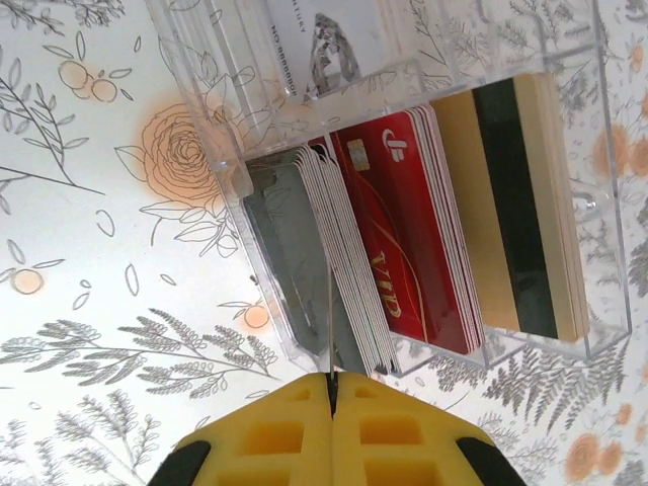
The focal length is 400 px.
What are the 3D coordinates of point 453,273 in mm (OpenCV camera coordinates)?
(41, 10, 127)

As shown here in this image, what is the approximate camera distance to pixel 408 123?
0.12m

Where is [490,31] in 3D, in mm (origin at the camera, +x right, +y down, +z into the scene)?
(92, -118, 220)

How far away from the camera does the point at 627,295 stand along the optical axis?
0.31 meters

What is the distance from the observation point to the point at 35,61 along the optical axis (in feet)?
0.45

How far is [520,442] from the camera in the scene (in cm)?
27.9

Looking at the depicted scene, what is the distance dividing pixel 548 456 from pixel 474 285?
23.9cm

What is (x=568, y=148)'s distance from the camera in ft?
0.85

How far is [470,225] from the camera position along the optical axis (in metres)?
0.14

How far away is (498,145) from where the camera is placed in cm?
11.7

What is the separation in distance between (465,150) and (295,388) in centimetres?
9.0

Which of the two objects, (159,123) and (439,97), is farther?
(159,123)

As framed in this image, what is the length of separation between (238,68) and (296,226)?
0.08 m

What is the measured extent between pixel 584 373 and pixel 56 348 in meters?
0.34

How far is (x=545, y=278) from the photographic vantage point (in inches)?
4.88

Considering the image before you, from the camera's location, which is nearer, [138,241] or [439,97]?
[439,97]

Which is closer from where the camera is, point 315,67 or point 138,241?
point 315,67
